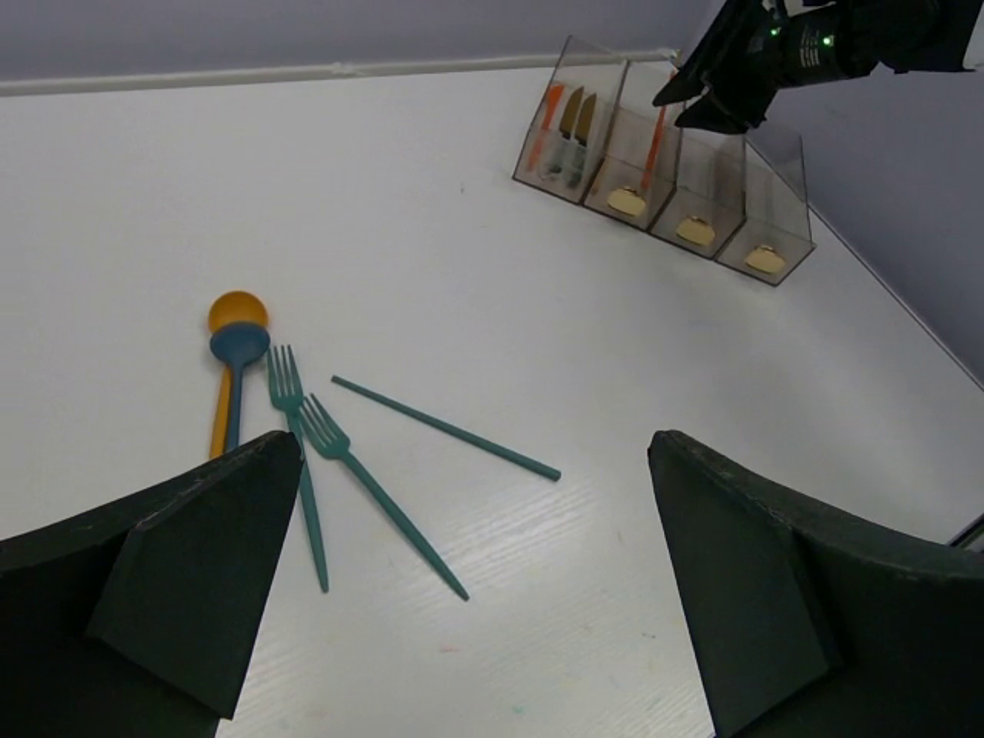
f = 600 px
Question: From the wrist camera's view, which side of the orange spoon located at column 237, row 306 faces toward the gripper: right or left?
Answer: right

Question: With pixel rows counted downward from the top edge, which has the larger row number, the orange spoon located at column 237, row 306 or the teal chopstick located at column 425, row 418?
Answer: the teal chopstick

Question: To blur out the teal fork located at column 326, row 437 for privacy, which half of the image should I blur, right or left?
Answer: left

